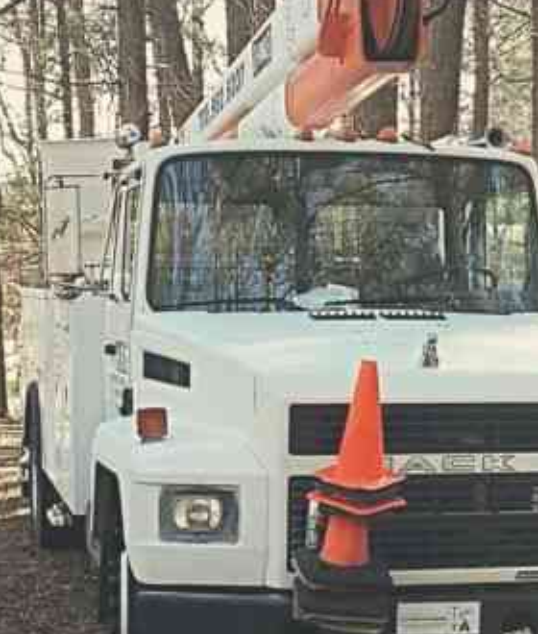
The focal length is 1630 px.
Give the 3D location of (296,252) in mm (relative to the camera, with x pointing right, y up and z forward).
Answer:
(131, 301, 7631)

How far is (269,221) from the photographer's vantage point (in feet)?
25.1

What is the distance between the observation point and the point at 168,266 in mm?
7732

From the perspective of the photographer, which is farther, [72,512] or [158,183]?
[72,512]

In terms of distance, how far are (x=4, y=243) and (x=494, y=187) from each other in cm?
2954

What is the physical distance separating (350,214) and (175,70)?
1248cm

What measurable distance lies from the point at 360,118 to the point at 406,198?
8.04 metres

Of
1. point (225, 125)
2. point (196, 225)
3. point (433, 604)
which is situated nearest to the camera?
point (433, 604)

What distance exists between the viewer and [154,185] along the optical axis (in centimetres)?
781

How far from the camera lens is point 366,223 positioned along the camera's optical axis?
771 cm

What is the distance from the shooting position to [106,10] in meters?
23.2

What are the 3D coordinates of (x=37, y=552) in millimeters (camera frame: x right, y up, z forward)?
(-1671, -1700, 11916)

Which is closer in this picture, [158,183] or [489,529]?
[489,529]

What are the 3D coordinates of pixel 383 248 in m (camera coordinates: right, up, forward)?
(0.54, 0.32, 7.70)

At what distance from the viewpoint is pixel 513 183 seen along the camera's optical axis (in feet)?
25.9

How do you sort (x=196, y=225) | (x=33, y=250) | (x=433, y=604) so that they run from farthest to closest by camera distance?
(x=33, y=250) → (x=196, y=225) → (x=433, y=604)

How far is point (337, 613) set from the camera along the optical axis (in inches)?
244

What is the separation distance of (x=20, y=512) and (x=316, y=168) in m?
7.54

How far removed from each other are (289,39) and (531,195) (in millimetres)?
1389

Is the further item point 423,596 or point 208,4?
point 208,4

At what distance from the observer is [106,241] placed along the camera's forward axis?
904 centimetres

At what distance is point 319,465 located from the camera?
6.42 metres

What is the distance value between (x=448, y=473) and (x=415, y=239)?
1564 millimetres
